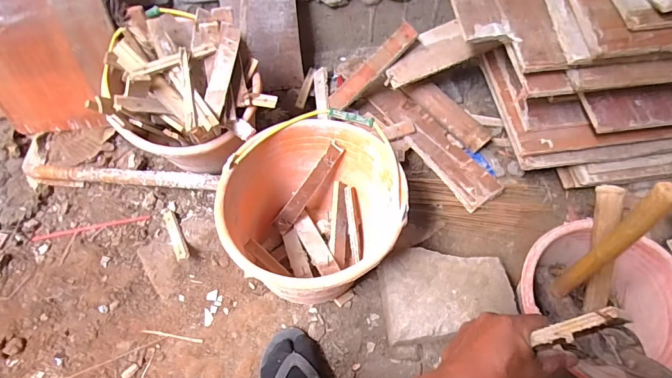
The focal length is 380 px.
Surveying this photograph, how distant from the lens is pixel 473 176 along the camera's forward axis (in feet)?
2.82

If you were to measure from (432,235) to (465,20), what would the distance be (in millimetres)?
415

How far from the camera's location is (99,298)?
2.381 ft

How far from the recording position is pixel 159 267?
743 mm

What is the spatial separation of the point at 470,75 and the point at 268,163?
0.64 metres

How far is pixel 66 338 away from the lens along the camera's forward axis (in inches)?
27.11

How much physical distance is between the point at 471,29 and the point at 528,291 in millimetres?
461

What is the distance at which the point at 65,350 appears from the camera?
0.68 m

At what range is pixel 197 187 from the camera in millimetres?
838

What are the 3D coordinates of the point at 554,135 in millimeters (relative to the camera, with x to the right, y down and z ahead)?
(426, -104, 791)

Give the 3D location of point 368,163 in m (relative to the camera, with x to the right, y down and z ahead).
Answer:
(0.057, -0.044, 0.704)

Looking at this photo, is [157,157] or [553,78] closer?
[553,78]

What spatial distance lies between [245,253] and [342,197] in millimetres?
209

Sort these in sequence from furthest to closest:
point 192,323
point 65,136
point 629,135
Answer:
point 65,136, point 629,135, point 192,323

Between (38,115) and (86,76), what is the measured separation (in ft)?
0.55

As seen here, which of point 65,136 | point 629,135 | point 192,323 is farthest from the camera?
point 65,136

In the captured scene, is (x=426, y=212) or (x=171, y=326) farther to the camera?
(x=426, y=212)

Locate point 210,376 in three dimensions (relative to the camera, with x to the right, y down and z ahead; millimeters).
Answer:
(-228, 339, 669)

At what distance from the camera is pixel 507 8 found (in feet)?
2.44

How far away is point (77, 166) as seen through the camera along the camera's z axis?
0.84m

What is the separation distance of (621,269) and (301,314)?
578mm

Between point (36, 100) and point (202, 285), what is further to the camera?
point (36, 100)

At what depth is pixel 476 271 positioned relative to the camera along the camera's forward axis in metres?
0.69
